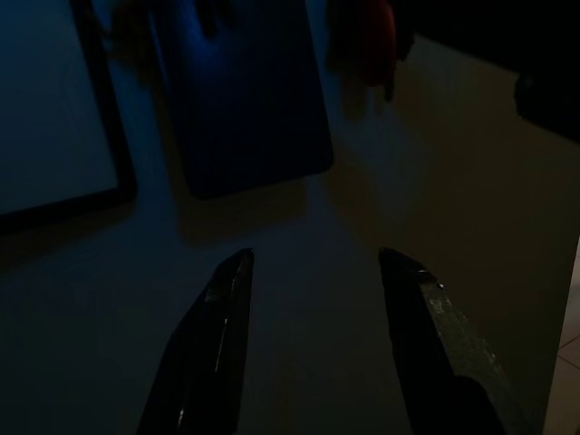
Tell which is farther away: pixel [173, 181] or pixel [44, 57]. pixel [173, 181]
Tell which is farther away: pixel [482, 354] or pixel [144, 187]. pixel [144, 187]
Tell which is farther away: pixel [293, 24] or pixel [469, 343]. pixel [293, 24]
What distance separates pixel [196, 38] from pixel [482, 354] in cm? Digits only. 15.2
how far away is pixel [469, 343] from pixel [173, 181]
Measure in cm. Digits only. 14.5
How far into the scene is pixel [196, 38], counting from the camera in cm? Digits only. 15.2
